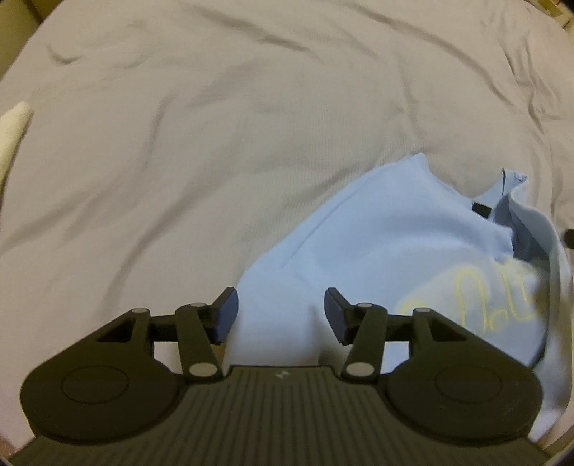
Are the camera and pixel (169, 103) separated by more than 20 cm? Yes.
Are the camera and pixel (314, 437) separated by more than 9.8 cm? No.
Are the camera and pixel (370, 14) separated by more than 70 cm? No.
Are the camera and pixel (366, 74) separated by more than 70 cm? No.
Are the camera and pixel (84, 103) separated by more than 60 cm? No.
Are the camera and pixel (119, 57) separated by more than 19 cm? Yes.
